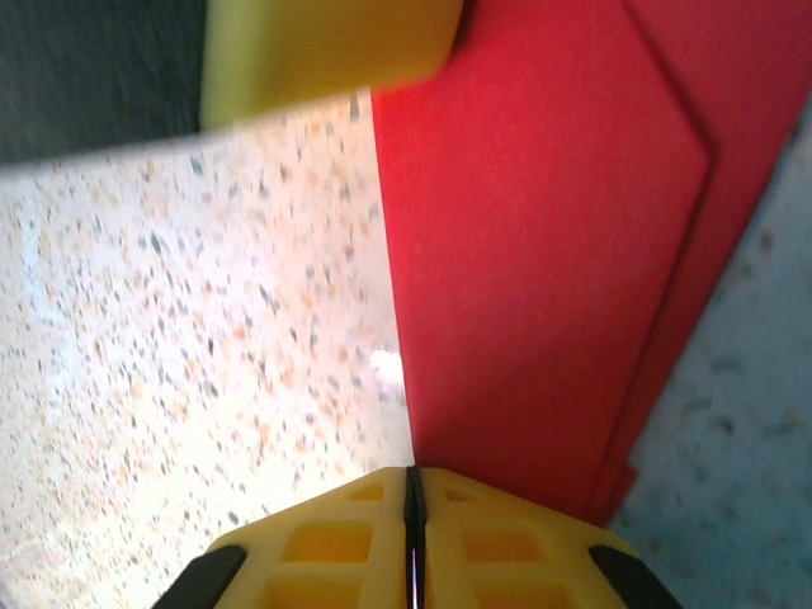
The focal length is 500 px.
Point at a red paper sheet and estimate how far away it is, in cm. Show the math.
Pixel: (542, 168)
Opposite edges: (382, 187), (665, 282)
Span in the image = sqrt((665 - 382)^2 + (282 - 187)^2) = 299 px
Physical span: about 4.5 cm
Distance from the camera = focal length * physical span / span in the image = 500 * 4.5 / 299 = 7.5 cm
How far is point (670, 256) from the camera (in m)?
0.062
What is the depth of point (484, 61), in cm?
6.9
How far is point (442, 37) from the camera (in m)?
0.065
